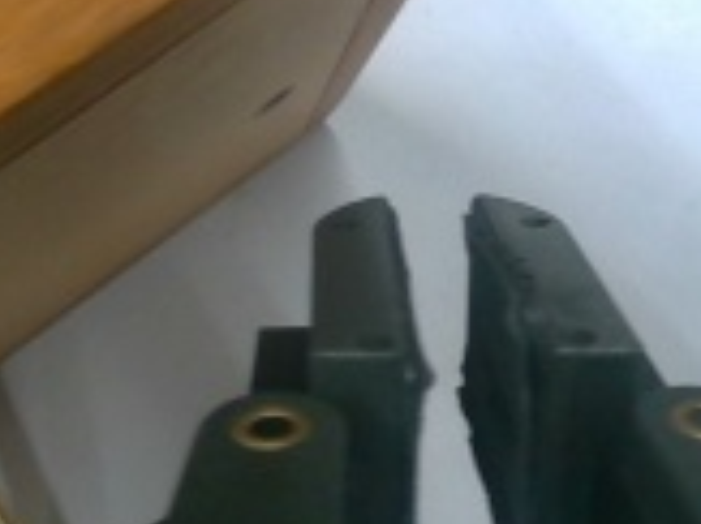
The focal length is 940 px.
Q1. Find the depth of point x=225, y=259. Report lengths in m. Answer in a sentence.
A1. The camera is separated from point x=225, y=259 by 0.168 m.

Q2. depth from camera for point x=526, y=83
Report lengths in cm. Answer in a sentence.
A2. The depth of point x=526, y=83 is 17.5 cm.

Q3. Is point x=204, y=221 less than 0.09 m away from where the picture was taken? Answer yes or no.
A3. no

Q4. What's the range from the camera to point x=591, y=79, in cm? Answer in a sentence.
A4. Point x=591, y=79 is at a depth of 17.4 cm.

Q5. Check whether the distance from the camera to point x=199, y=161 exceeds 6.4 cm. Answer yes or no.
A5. yes

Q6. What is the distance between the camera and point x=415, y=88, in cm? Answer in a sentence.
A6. From where the picture was taken, point x=415, y=88 is about 17.8 cm away.

